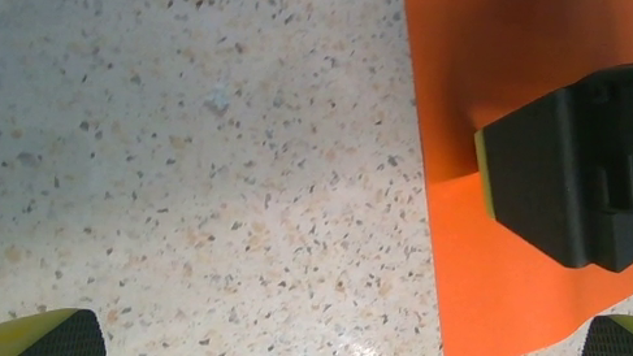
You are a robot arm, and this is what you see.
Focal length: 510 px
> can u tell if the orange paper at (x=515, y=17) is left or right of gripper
Hmm, right.
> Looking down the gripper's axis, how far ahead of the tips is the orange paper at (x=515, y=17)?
17.7 centimeters or so.
